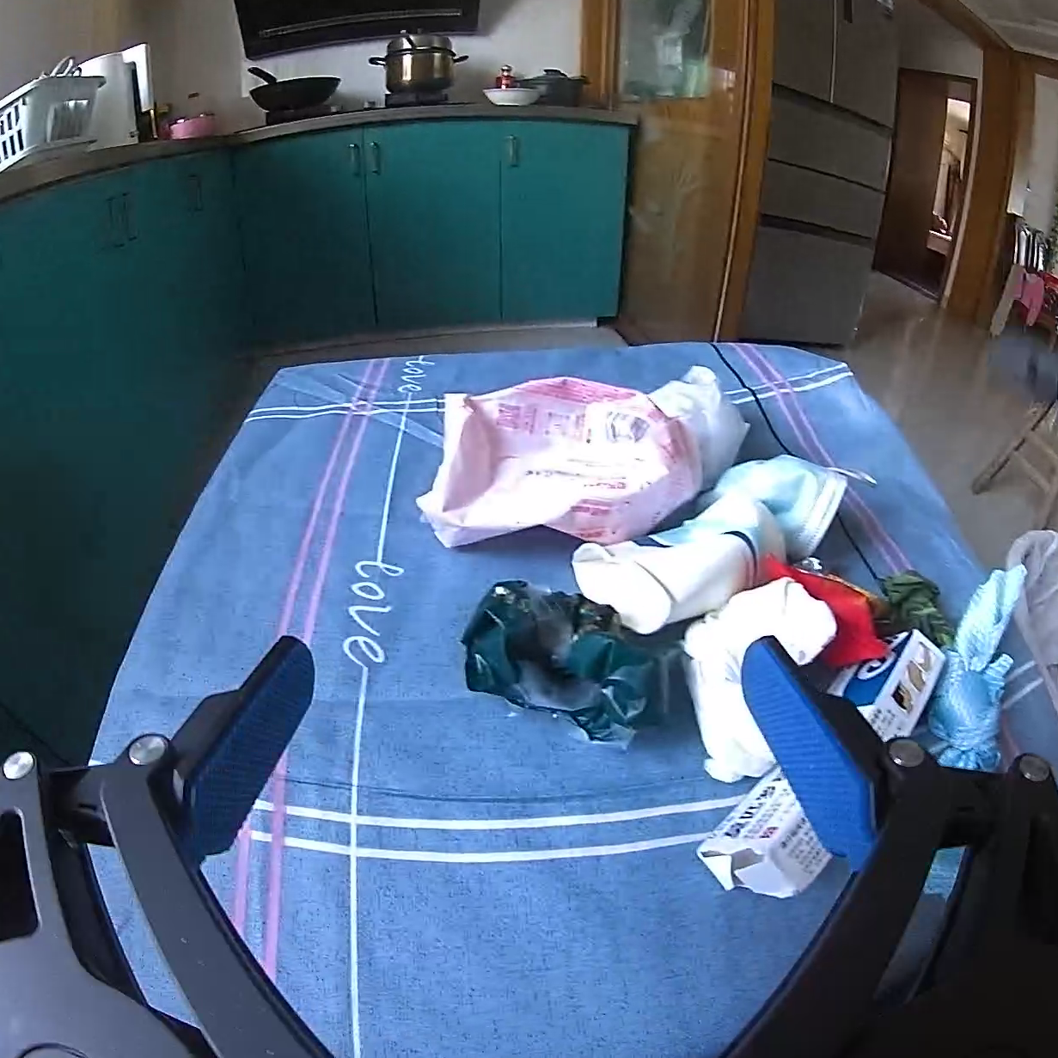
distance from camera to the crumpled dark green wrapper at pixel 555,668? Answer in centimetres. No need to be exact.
19 centimetres.
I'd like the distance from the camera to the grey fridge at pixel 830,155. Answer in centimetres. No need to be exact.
139 centimetres.
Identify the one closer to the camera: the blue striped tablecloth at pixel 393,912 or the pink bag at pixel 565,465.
The blue striped tablecloth.
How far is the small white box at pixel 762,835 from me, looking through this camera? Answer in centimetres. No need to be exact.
13 centimetres.
